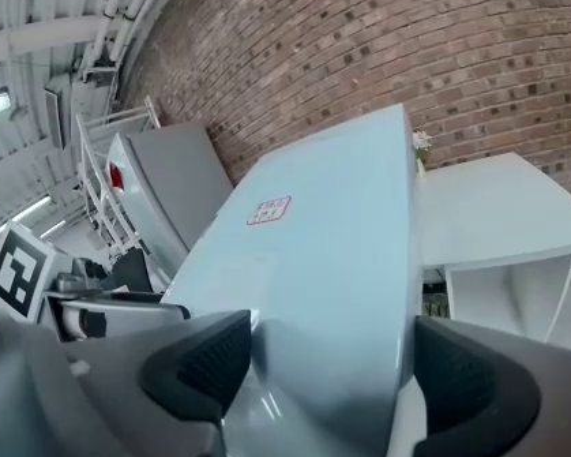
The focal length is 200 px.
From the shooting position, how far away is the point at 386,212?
94 millimetres

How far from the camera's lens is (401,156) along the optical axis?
0.349 feet

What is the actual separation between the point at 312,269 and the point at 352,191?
5.0cm

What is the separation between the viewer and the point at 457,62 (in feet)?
1.495

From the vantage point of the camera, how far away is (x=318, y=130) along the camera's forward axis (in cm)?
93.2

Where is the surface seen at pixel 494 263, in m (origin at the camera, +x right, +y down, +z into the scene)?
(0.389, 0.076, 0.266)

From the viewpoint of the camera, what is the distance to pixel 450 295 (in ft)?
1.330

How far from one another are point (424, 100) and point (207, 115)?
1291mm

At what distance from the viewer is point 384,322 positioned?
0.069 metres

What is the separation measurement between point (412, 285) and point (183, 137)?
1388mm

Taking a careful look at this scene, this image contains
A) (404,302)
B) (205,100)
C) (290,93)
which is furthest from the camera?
(205,100)

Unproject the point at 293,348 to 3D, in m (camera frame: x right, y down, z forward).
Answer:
(0.002, 0.054, 0.086)

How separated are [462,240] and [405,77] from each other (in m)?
0.695

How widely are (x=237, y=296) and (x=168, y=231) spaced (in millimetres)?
1104

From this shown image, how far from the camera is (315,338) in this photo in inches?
3.25

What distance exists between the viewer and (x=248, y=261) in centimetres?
12.8

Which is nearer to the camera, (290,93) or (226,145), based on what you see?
(290,93)

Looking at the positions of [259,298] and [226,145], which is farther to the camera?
[226,145]

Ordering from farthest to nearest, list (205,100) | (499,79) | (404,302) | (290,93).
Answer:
(205,100) → (290,93) → (499,79) → (404,302)

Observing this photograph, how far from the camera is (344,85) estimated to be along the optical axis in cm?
75.5

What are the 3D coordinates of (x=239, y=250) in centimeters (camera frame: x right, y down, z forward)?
(-3.1, 1.4, 13.8)

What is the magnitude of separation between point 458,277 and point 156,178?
1.651 metres

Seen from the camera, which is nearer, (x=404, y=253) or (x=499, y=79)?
(x=404, y=253)
